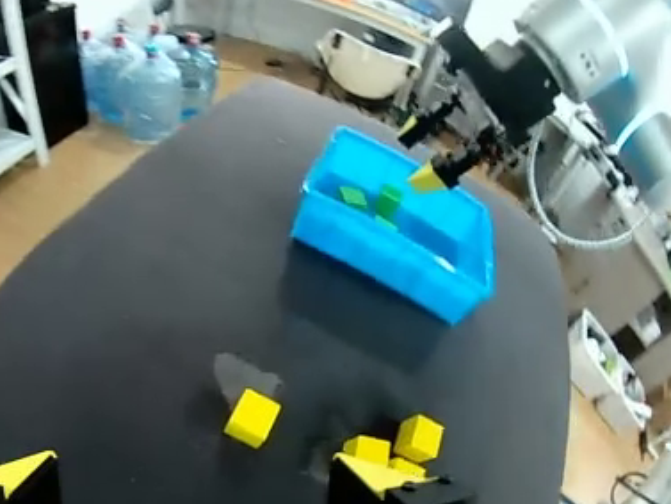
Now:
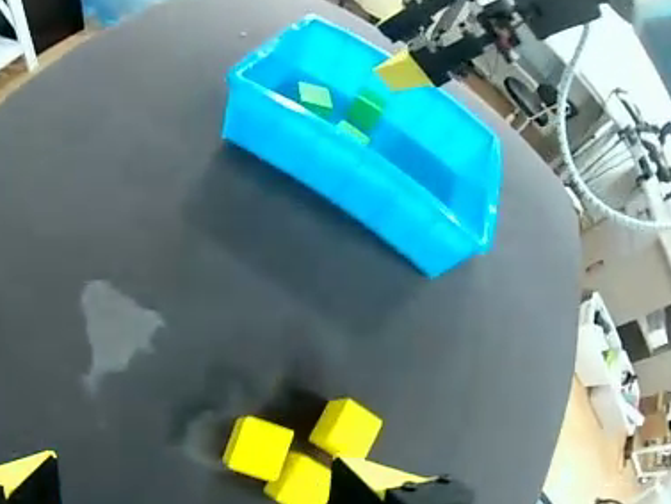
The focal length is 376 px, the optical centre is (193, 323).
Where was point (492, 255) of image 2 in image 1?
[494, 298]
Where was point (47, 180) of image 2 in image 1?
[159, 273]
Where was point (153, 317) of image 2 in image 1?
[272, 378]
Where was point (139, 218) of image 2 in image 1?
[244, 303]
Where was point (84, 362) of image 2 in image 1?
[225, 417]
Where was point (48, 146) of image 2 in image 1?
[152, 244]
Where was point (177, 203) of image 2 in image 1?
[269, 291]
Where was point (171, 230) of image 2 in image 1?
[270, 312]
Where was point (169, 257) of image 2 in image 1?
[274, 332]
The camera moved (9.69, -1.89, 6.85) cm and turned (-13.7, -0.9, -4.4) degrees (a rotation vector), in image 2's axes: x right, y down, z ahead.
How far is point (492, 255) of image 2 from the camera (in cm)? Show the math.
Same point in image 1: (494, 298)
Lens distortion: too large to triangulate
Estimated depth ≈ 29.1 cm
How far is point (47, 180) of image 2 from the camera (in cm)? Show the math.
Same point in image 1: (159, 273)
Lens distortion: too large to triangulate
Estimated depth ≈ 26.9 cm
